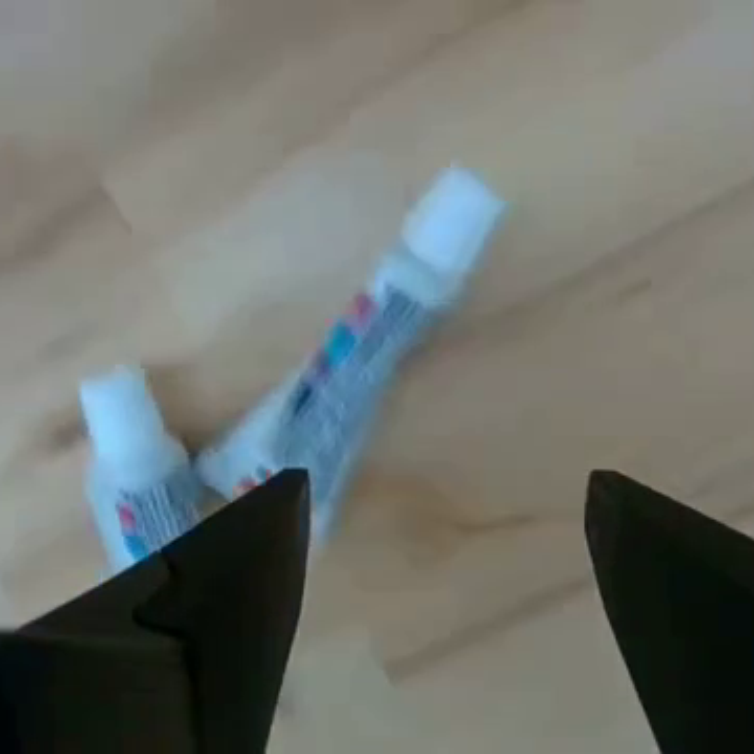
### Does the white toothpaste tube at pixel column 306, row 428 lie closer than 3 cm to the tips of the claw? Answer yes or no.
No.

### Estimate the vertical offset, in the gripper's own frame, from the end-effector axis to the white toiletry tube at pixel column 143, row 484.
1.0 in down.

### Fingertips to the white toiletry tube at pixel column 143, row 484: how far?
3.4 in.

